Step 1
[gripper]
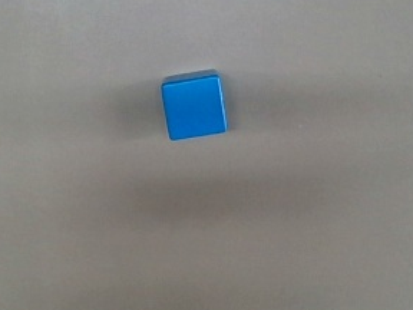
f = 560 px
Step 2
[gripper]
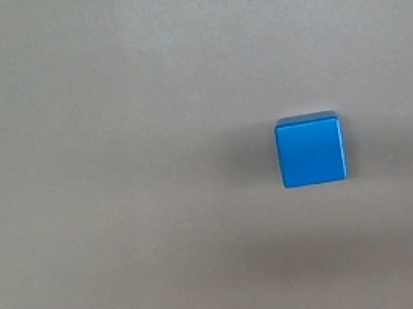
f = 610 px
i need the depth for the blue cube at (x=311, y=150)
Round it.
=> It's roughly 46 cm from the lens.
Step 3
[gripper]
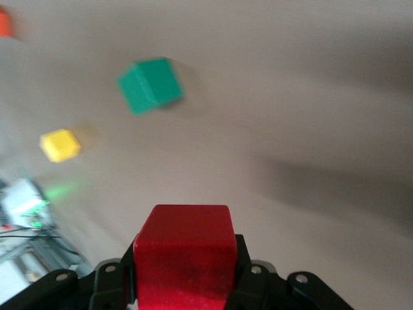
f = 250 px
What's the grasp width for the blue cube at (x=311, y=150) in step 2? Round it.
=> Approximately 5 cm.
